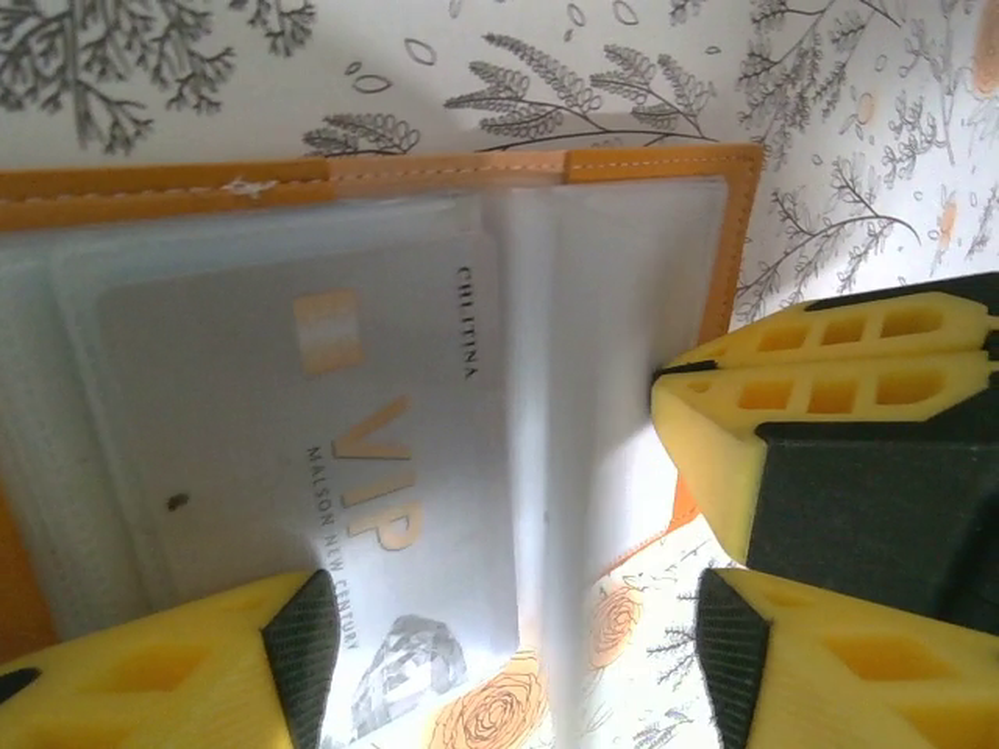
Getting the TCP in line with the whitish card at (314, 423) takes 3.0 cm to the left and 2.7 cm up.
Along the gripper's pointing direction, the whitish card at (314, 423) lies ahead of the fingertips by 0.7 cm.
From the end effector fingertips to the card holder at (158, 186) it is 7.8 cm.
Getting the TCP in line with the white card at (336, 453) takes 2.7 cm to the left and 2.1 cm up.
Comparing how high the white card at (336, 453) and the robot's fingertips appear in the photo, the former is higher.
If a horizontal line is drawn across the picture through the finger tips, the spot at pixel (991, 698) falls below it.
